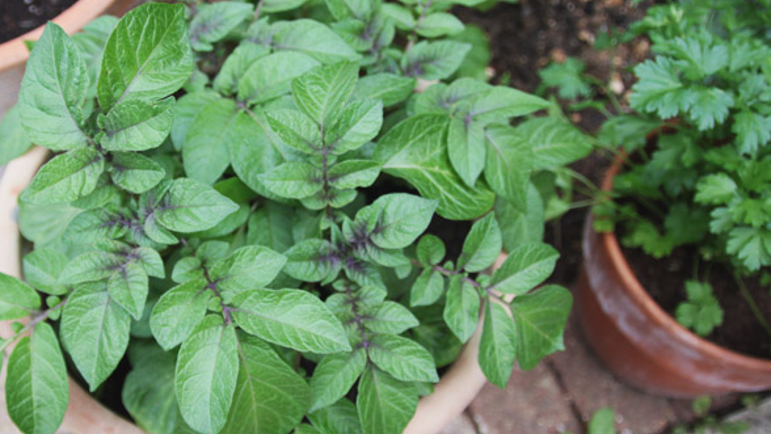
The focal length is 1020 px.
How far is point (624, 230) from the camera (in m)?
1.040
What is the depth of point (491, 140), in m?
0.745
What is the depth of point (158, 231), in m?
0.692
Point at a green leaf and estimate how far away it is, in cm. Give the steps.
Pixel: (55, 92)
Opposite edges: (54, 24), (55, 148)
Size in the image = sqrt((55 - 54)^2 + (148 - 24)^2) = 124 px
Actual size: about 8.1 cm
Depth = focal length * actual size / size in the image = 1020 * 8.1 / 124 = 66.6 cm
